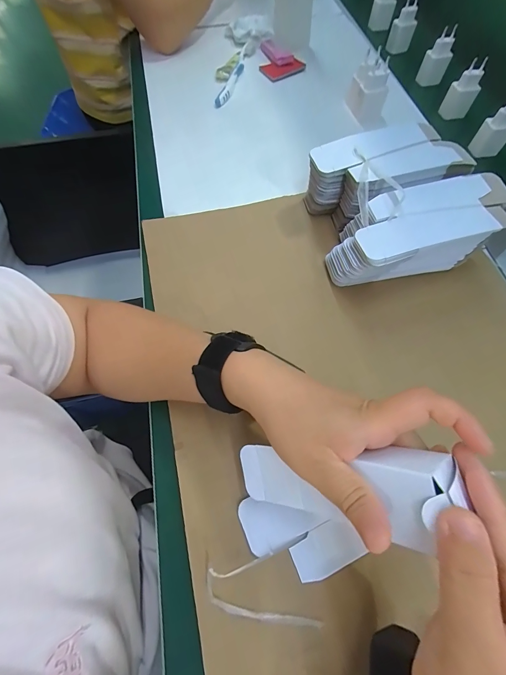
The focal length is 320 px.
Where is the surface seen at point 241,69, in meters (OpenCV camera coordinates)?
(-0.019, -0.468, 0.521)

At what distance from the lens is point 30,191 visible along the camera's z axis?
2.143 ft

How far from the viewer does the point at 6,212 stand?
690 millimetres

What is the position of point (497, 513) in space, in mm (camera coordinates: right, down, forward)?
(106, 76, 143)

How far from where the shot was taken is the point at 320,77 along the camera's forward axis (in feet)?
1.756

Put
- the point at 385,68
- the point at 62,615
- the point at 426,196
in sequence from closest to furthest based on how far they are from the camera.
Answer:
the point at 62,615, the point at 426,196, the point at 385,68

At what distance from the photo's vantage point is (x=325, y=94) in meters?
0.557

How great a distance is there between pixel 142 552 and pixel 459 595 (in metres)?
0.292

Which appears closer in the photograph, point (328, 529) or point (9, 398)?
point (9, 398)

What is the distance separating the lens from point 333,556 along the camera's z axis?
0.852 ft

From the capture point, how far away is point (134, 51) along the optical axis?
0.587 meters

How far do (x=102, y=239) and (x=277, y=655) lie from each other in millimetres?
841

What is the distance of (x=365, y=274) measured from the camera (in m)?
0.316

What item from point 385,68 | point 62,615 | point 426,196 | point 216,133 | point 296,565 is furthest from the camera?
point 216,133

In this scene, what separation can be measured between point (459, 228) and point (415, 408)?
0.698 feet

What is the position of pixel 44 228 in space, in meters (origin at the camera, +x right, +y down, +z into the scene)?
(-0.489, -0.260, 0.742)

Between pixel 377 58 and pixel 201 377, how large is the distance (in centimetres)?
50.6

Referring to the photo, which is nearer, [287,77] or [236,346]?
[236,346]

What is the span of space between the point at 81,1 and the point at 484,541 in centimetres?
86.4

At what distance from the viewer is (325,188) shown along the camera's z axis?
0.351 meters

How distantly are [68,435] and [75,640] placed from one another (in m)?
0.108

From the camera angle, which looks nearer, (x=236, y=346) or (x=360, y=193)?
(x=236, y=346)

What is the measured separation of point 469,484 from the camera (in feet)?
0.498
